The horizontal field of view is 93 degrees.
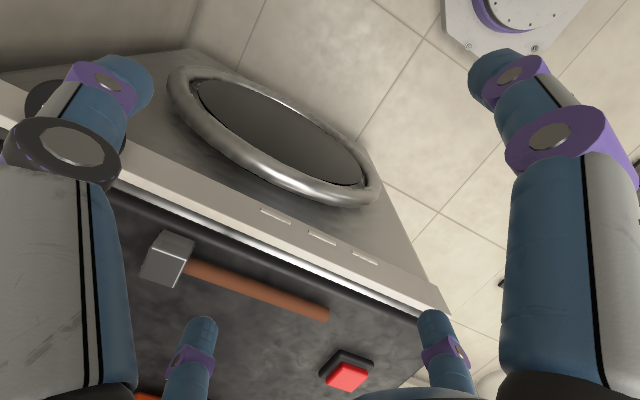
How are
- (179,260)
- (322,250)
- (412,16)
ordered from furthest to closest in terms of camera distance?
(412,16) → (322,250) → (179,260)

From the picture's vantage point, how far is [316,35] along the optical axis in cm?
111.9

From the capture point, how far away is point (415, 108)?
125.5 centimetres

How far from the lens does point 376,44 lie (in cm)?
113.9

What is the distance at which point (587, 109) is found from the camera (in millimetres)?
72

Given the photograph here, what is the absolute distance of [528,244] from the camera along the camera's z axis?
0.204 ft

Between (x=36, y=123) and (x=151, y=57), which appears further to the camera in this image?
(x=151, y=57)

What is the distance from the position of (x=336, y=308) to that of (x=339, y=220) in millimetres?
191

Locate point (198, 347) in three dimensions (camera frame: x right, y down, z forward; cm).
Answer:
(-7.2, 8.8, 18.3)

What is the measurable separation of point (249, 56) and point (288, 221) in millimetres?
917

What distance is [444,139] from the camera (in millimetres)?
1322

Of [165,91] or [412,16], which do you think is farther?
[412,16]

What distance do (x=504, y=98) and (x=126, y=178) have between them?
394 millimetres

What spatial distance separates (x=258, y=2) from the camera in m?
1.07

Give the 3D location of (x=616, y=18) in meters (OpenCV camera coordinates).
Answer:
(1.080, -0.661, 1.119)

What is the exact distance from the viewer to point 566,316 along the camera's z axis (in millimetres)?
50

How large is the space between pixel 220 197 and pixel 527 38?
1253 millimetres

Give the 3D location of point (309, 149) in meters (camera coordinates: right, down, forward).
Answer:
(-0.026, -0.124, 0.756)

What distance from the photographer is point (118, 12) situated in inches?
26.49

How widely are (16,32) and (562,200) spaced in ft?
2.27

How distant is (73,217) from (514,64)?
0.449 feet

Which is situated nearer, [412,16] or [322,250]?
[322,250]

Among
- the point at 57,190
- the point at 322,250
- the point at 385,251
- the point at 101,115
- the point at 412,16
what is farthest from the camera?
the point at 412,16
